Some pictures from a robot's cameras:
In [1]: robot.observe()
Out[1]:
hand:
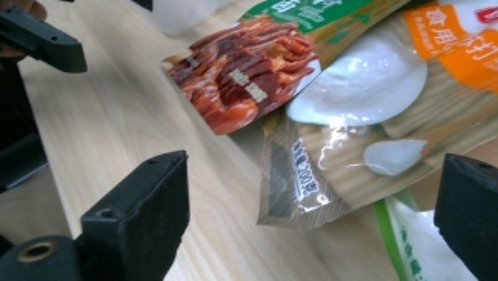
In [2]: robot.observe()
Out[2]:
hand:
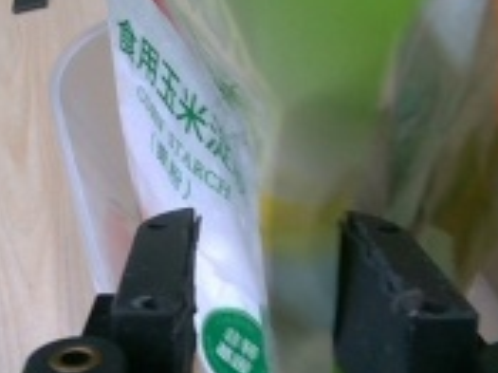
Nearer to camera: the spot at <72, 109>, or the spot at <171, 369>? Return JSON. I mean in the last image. {"value": "spot at <171, 369>"}
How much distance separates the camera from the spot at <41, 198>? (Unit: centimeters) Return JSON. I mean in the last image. {"value_cm": 29.1}
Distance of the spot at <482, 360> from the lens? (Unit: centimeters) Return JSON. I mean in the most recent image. {"value_cm": 7.1}
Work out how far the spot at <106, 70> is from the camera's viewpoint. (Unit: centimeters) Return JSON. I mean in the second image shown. {"value_cm": 21.8}
